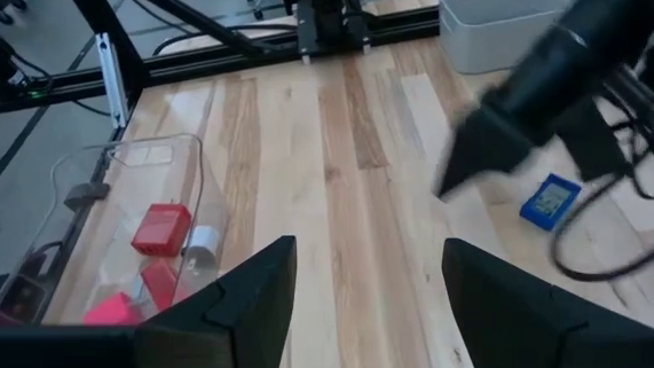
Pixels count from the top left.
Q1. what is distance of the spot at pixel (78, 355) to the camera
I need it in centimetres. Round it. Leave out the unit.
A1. 4

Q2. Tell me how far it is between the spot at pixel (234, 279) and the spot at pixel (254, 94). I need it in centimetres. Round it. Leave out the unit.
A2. 58

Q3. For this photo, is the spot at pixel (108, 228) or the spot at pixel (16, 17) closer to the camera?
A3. spot at pixel (108, 228)

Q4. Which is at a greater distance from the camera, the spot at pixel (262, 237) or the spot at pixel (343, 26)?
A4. spot at pixel (343, 26)

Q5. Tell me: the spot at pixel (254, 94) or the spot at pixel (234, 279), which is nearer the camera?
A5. spot at pixel (234, 279)

